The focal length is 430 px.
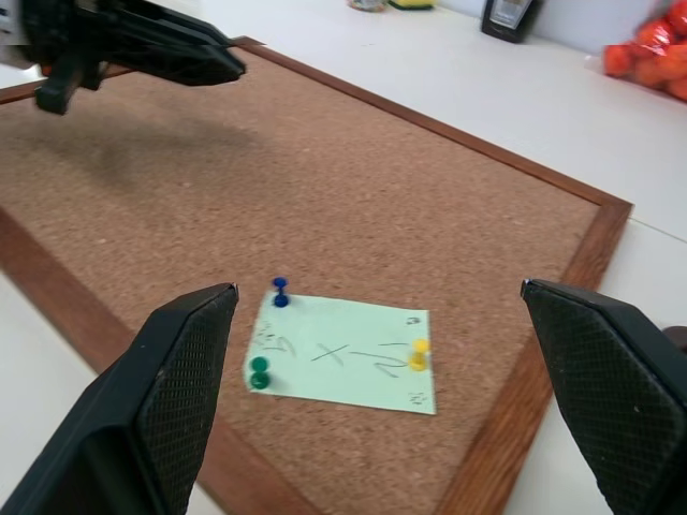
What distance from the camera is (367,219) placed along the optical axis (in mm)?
241

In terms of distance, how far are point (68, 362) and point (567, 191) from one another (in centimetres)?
30.3

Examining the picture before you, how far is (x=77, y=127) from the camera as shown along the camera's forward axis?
276mm

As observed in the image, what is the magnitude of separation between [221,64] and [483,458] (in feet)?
0.768

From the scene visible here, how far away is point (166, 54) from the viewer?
0.231m

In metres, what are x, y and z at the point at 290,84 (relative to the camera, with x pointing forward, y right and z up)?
(0.365, -0.041, 0.150)

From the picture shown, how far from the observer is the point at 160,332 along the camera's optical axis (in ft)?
0.236

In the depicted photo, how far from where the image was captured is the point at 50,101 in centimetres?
20.9

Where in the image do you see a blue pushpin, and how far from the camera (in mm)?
(279,289), 186 mm

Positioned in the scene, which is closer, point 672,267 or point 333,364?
point 333,364

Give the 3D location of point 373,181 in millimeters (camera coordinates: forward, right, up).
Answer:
(268, 22, 48)

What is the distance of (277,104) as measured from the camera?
0.332 metres

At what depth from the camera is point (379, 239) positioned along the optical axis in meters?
0.229

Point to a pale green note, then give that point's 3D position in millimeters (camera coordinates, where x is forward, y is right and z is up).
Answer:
(344, 359), at (173, 2, -42)

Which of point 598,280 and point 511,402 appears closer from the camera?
point 511,402

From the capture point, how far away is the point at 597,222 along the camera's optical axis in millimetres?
262

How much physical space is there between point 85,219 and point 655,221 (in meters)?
0.358

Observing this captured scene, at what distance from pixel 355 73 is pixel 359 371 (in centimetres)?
33.8

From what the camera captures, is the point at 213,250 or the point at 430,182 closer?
the point at 213,250
